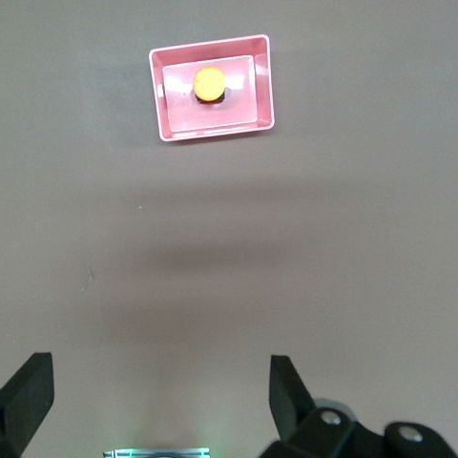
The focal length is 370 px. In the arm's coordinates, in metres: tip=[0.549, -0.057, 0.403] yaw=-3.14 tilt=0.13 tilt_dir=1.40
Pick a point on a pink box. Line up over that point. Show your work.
Pink box: pixel (245, 110)
Spot straight below the gripper: (185, 206)
Error right in the image ≈ 0.086 m
Error up in the image ≈ 0.137 m
Image right, in the arm's axes = (cos(yaw), sin(yaw)) = (cos(-3.14), sin(-3.14)) = (-1.000, -0.002)
Image up, in the arm's axes = (-sin(yaw), cos(yaw)) = (0.002, -1.000)
Move = error right × image right + error up × image up = 0.086 × (-1.000, -0.002) + 0.137 × (0.002, -1.000) = (-0.086, -0.137) m
New position = tip + move = (0.549, -0.057) + (-0.086, -0.137) = (0.463, -0.194) m
Distance to move = √((-0.086)² + (-0.137)²) = 0.162 m
Already lined up (within 0.02 m)? 0.162 ≥ 0.02, so no
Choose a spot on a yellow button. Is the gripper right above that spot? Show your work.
Yellow button: pixel (209, 80)
Spot straight below the gripper: (185, 206)
Error right in the image ≈ 0.032 m
Error up in the image ≈ 0.165 m
Image right, in the arm's axes = (cos(yaw), sin(yaw)) = (cos(-3.14), sin(-3.14)) = (-1.000, -0.002)
Image up, in the arm's axes = (-sin(yaw), cos(yaw)) = (0.002, -1.000)
Move = error right × image right + error up × image up = 0.032 × (-1.000, -0.002) + 0.165 × (0.002, -1.000) = (-0.032, -0.165) m
New position = tip + move = (0.549, -0.057) + (-0.032, -0.165) = (0.517, -0.222) m
Distance to move = √((-0.032)² + (-0.165)²) = 0.168 m
Lined up (within 0.02 m)? 0.168 ≥ 0.02, so no
